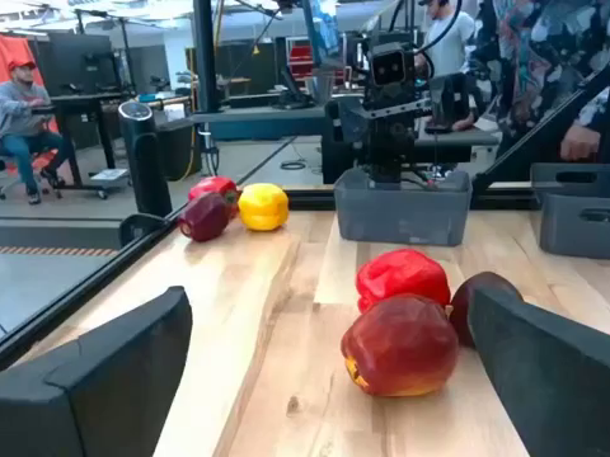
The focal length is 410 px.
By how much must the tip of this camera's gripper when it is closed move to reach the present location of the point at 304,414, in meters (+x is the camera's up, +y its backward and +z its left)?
(-0.123, -0.206, 0.008)

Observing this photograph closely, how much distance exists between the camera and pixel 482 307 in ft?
0.331

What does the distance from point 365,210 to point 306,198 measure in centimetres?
21.4

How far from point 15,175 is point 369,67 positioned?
546.5 cm

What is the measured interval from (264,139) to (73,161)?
385.1 cm

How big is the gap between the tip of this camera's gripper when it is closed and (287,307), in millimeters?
358

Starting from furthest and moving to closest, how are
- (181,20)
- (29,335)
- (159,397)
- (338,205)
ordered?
(181,20) → (338,205) → (29,335) → (159,397)

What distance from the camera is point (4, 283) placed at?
8.229 ft

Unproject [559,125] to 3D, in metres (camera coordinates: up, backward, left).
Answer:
(0.171, -0.685, -0.420)

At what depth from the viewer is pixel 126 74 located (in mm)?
4528

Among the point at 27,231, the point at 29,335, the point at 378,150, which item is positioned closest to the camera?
the point at 29,335

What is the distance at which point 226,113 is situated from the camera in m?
1.132

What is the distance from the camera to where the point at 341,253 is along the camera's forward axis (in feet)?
1.931

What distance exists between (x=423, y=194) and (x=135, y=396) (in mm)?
519

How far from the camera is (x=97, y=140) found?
4.885m

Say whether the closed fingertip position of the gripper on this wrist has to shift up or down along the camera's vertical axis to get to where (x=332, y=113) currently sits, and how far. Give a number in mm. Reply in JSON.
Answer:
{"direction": "up", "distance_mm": 178}

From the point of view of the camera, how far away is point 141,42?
175.58 inches

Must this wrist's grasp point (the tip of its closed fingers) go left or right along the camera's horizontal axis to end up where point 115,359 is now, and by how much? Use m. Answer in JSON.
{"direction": "left", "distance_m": 0.040}

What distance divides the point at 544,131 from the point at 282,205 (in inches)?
17.87

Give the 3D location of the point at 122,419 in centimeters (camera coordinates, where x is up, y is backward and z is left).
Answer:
(-3.4, -7.1, 3.2)

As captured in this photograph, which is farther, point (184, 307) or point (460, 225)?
point (460, 225)

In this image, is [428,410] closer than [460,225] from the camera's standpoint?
Yes

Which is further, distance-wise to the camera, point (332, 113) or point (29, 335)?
point (332, 113)

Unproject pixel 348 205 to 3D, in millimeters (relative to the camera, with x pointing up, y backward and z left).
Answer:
(34, -597, -63)

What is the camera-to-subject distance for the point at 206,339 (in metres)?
0.410

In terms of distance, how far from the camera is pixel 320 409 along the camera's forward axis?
1.050 ft

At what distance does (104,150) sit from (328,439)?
15.596 ft
